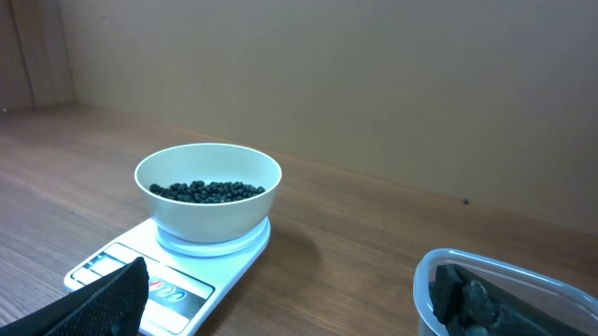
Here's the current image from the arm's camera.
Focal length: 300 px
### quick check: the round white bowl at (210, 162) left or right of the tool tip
left

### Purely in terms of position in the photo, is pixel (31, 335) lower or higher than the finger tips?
lower

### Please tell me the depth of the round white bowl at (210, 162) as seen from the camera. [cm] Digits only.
43.5

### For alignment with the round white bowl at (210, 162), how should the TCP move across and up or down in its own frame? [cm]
left by 12.5, down by 10.3

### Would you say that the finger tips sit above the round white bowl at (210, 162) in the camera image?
no

